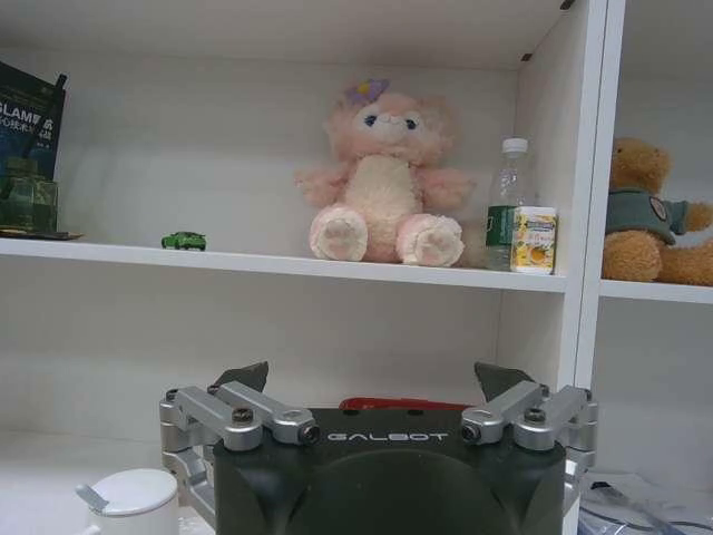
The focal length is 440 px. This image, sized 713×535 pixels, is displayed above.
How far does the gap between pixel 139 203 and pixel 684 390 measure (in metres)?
0.974

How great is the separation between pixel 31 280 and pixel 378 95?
0.677m

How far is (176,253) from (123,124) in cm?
38.8

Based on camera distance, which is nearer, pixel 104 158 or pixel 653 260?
pixel 653 260

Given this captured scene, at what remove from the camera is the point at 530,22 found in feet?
1.858

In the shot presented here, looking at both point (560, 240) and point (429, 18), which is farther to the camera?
point (429, 18)

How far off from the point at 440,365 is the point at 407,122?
0.396 m

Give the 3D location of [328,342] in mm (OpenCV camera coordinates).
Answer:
(-40, 123, 744)

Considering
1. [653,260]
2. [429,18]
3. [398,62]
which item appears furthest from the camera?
[398,62]

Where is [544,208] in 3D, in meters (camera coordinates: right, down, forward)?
(0.228, -0.073, 0.515)

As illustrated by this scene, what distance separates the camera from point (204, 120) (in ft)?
2.424

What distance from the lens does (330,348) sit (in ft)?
2.440

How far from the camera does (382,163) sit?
23.78 inches

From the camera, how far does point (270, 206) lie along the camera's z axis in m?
0.739

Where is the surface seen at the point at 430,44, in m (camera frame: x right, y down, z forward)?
(0.116, -0.333, 0.636)

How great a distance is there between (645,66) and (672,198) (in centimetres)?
21.5

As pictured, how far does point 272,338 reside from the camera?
2.453 ft

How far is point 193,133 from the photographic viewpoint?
741 mm

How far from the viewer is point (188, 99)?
73.8 cm

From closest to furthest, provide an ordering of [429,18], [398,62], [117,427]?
[429,18] → [398,62] → [117,427]

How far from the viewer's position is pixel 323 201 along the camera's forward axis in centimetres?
60.9

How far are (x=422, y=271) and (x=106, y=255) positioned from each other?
14.49 inches

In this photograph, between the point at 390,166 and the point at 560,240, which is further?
the point at 390,166
